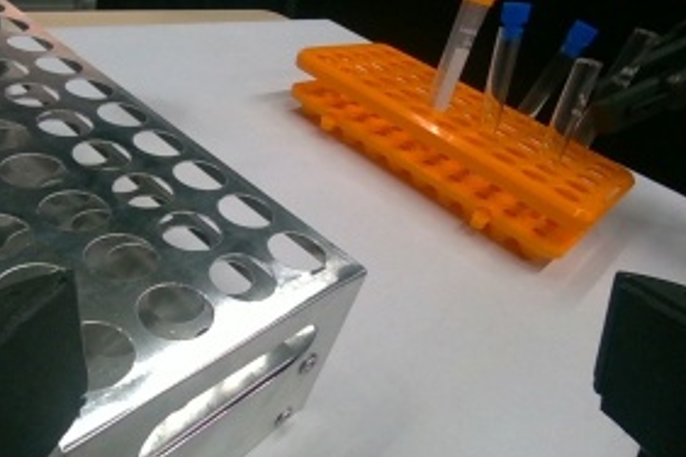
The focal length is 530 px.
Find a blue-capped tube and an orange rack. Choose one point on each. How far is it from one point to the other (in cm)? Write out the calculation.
Blue-capped tube: pixel (516, 10), depth: about 31.9 cm
Orange rack: pixel (529, 193), depth: about 31.6 cm
Gap in the image plane: about 11.2 cm
Depth gap = 31.9 - 31.6 = 0.3 cm
Total distance = sqrt(gap in the image plane^2 + depth gap^2) = sqrt(11.2^2 + 0.3^2) = 11.2 cm
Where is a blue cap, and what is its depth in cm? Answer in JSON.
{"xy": [582, 32], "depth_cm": 35.0}
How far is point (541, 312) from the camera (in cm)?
30.0
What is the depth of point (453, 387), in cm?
23.6
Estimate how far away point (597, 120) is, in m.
0.34
